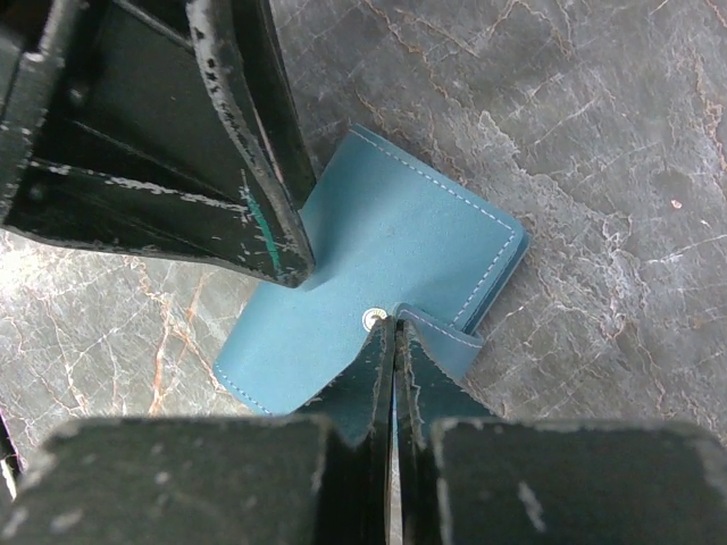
* **nearer to lens (the point at (76, 144) / the point at (134, 320)):** the point at (76, 144)
* **range the point at (145, 70) to the point at (134, 320):** 5 inches
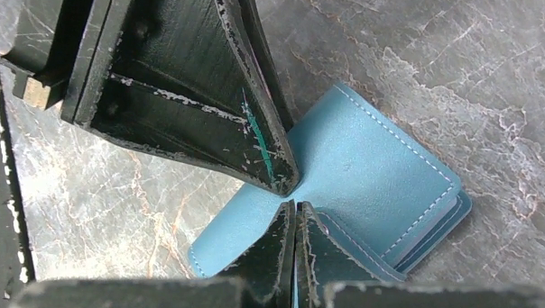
* **nearer to lens (the point at (394, 80) / the point at (161, 276)):** the point at (394, 80)
* **range the point at (161, 276) to the point at (394, 80):** 6 inches
